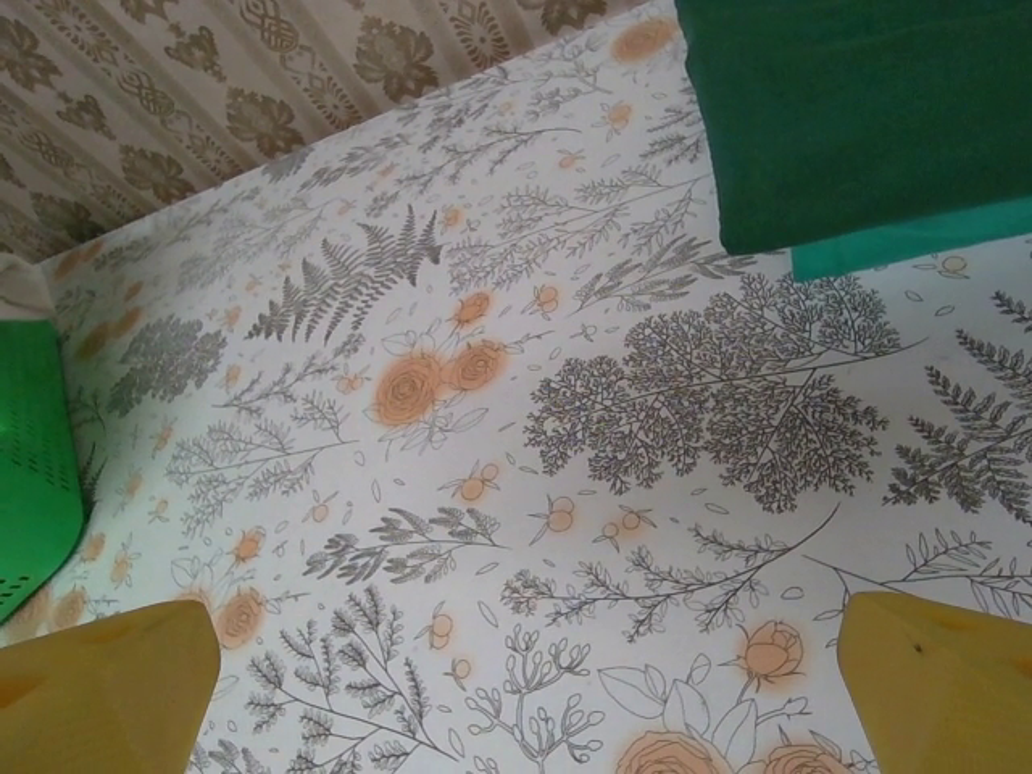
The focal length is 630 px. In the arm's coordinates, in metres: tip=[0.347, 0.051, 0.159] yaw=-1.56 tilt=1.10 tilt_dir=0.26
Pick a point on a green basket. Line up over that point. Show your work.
Green basket: at (41, 499)
Where the gripper would land: (723, 723)
Error right in the image ~ -0.375 m
Error up in the image ~ 0.141 m
Image right, in the arm's axes = (cos(yaw), sin(yaw)) = (cos(-1.56), sin(-1.56)) = (0.011, -1.000)
Image up, in the arm's axes = (-sin(yaw), cos(yaw)) = (1.000, 0.011)
Move = error right * image right + error up * image up = -0.375 * (0.011, -1.000) + 0.141 * (1.000, 0.011) = (0.137, 0.377) m
Goal = tip + move = (0.347, 0.051) + (0.137, 0.377) = (0.484, 0.428) m
Length of the move = sqrt(0.137**2 + 0.377**2) = 0.401 m
Already lined up (within 0.02 m)? 0.401 >= 0.02, so no
